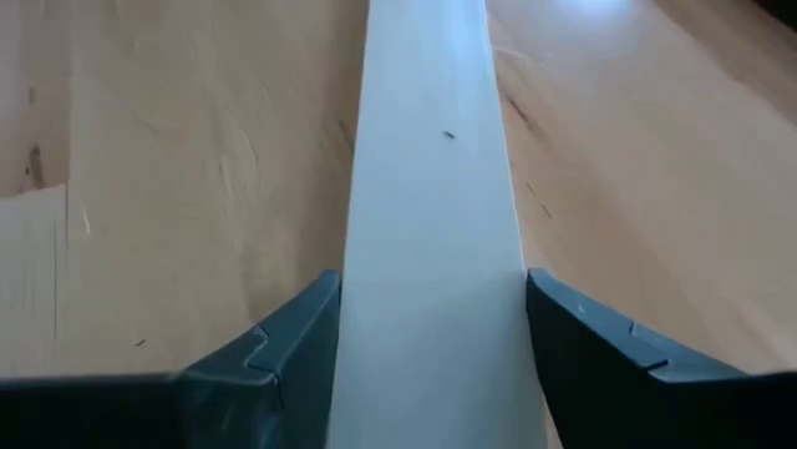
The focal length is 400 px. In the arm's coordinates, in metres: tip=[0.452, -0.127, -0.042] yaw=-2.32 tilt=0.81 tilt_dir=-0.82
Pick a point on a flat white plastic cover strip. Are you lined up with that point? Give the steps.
Flat white plastic cover strip: at (430, 212)
Where the gripper would land if lowered straight down: (439, 294)
Offset right in the picture ≈ -0.002 m
Offset up in the picture ≈ 0.023 m
Picture right, in the arm's axes = (cos(yaw), sin(yaw)) = (cos(-2.32), sin(-2.32)) = (-0.681, -0.732)
Picture up, in the arm's axes = (-sin(yaw), cos(yaw)) = (0.732, -0.681)
Move = offset right · picture right + offset up · picture up = -0.002 · (-0.681, -0.732) + 0.023 · (0.732, -0.681) = (0.018, -0.014) m
Goal = tip + move = (0.452, -0.127) + (0.018, -0.014) = (0.470, -0.141) m
Distance to move = √(0.018² + (-0.014)²) = 0.023 m
Lined up (within 0.02 m)? 0.023 ≥ 0.02, so no
